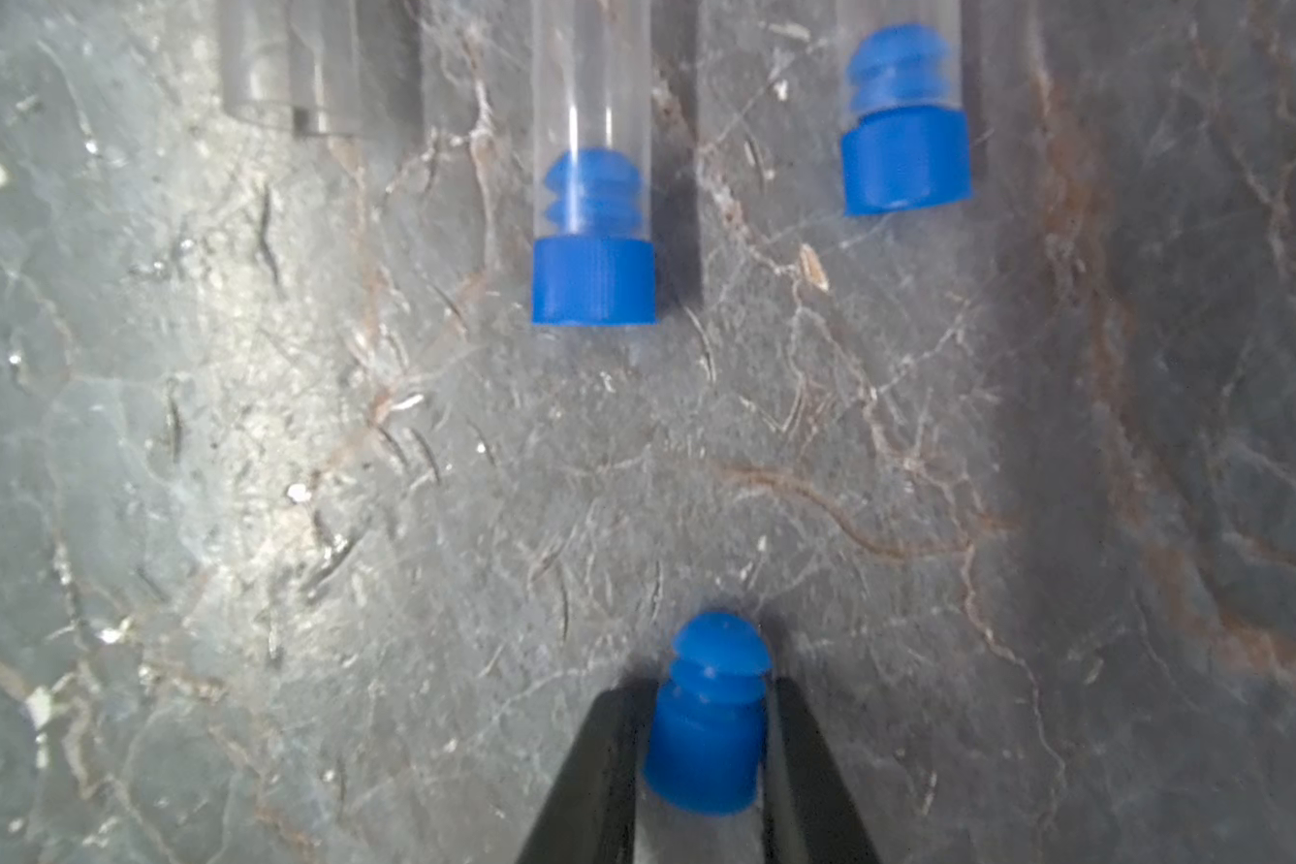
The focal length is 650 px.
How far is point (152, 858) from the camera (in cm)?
9.8
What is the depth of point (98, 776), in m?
0.096
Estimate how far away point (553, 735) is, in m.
0.099
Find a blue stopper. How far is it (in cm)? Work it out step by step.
Location: (707, 718)
Edge pixels: (656, 702), (765, 723)
Apparent size = √((765 - 656)² + (723 - 702)²) = 111 px
Physical size ≈ 1.5 cm
Depth = focal length × physical size / apparent size = 650 × 1.5 / 111 = 8.8 cm
